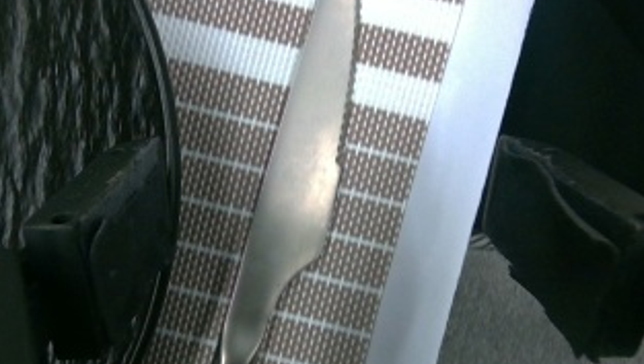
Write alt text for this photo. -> A metal table knife lies on a brown and white striped woven mat between two black gripper fingers.
How far into the scene is point (x=529, y=262), counting from the camera, in millimeters? -> About 90 millimetres.
What's the camera depth reading for point (x=307, y=138), in millimeters? -> About 126 millimetres.
Determine whether the knife located at (x=303, y=182) is positioned at a distance of less than 300 millimetres from the camera. Return a boolean. -> True
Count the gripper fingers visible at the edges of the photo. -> Two
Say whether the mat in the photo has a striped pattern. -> Yes, it does
Between point (x=367, y=239) and point (x=138, y=274), which is at greater depth? -> Point (x=367, y=239).
